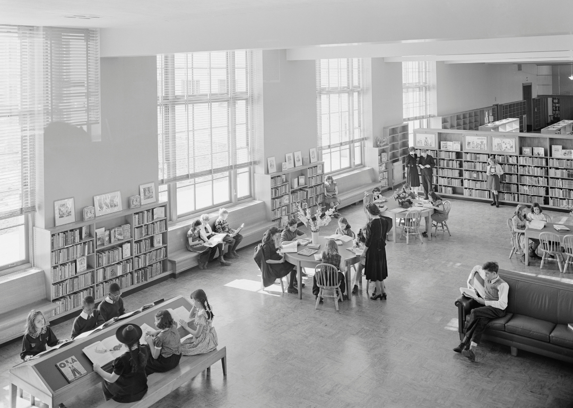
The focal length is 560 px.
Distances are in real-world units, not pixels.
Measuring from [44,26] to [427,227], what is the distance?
8.01m

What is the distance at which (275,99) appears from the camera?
40.0 feet

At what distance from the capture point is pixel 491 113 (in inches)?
901

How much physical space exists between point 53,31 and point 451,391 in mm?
6877

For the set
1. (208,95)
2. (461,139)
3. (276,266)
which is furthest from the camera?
(461,139)

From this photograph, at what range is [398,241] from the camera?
11727mm

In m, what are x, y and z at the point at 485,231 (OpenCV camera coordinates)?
(4.35, 0.60, 12.30)

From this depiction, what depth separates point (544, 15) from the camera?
201 inches

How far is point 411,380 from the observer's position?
248 inches

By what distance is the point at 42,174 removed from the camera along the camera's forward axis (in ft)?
25.9

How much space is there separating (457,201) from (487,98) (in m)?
9.57

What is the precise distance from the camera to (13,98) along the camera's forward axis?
24.8ft

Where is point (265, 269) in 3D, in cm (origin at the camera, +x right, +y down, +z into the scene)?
(-33, 103, 888)

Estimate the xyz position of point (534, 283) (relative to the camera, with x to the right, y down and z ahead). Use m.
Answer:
(3.06, 0.98, 6.95)

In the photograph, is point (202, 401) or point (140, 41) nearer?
point (202, 401)

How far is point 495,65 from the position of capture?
23875 millimetres

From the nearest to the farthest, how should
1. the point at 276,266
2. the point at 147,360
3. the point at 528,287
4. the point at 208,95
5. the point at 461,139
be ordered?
the point at 147,360 < the point at 528,287 < the point at 276,266 < the point at 208,95 < the point at 461,139

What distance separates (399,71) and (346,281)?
1013 cm

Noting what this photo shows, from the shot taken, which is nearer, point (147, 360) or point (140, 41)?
point (147, 360)

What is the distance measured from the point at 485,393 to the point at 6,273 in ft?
21.0

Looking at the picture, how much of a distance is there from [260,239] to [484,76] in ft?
49.7

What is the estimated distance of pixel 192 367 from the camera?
5.89m

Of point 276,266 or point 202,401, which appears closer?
point 202,401
